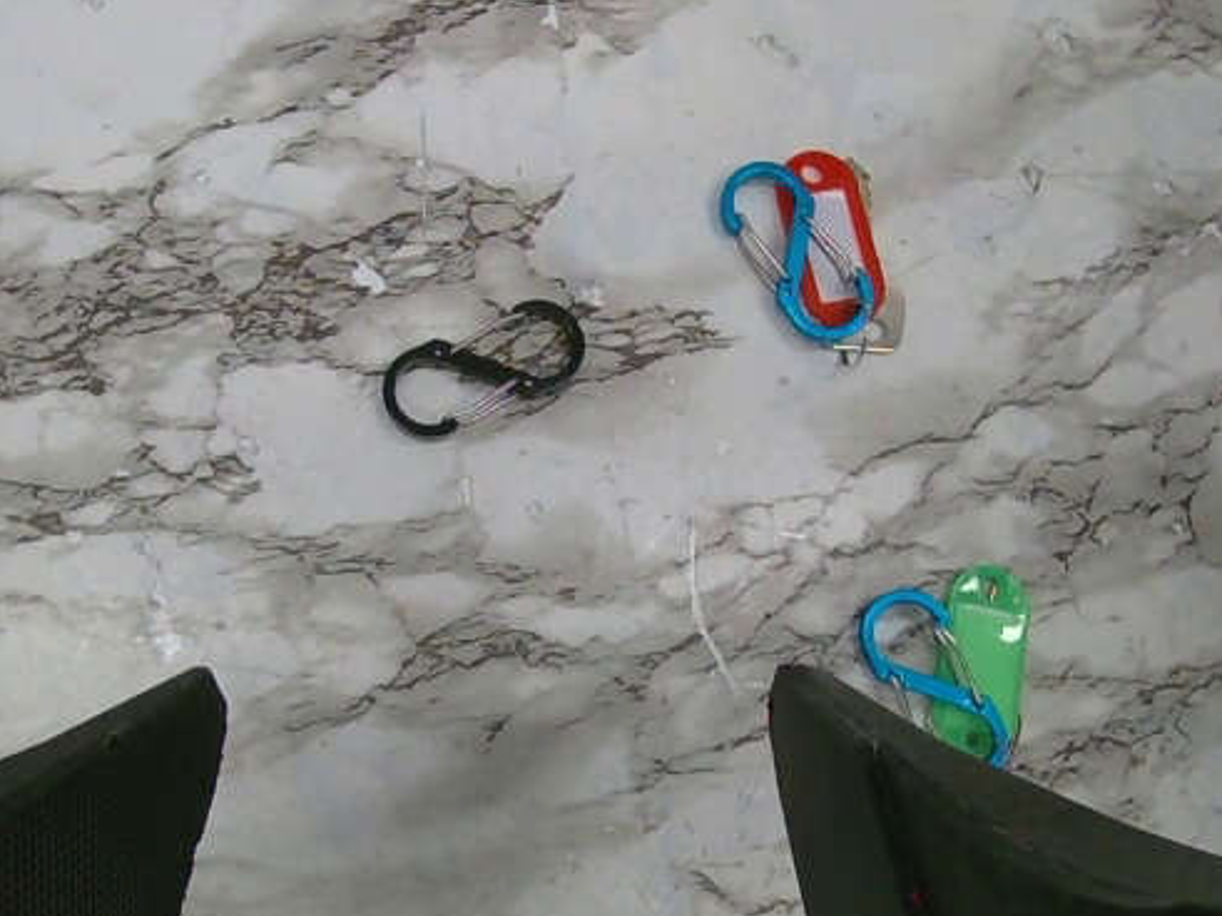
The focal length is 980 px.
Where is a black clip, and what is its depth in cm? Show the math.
Location: (439, 354)
Opposite edges: (386, 410), (578, 329)
Size in the image = √((578 − 386)² + (410 − 329)²) = 208 px
Physical size ≈ 5.1 cm
Depth = focal length × physical size ÷ size in the image = 980 × 5.1 ÷ 208 = 24.0 cm
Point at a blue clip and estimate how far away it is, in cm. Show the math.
Location: (787, 280)
Opposite edges: (738, 169), (854, 333)
Size in the image = √((854 − 738)² + (333 − 169)²) = 201 px
Physical size ≈ 5.2 cm
Depth = focal length × physical size ÷ size in the image = 980 × 5.2 ÷ 201 = 25.4 cm
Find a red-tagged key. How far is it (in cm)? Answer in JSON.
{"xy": [830, 180], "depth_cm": 25.6}
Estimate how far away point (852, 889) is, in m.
0.11
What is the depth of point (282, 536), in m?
0.23
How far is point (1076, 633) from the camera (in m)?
0.26
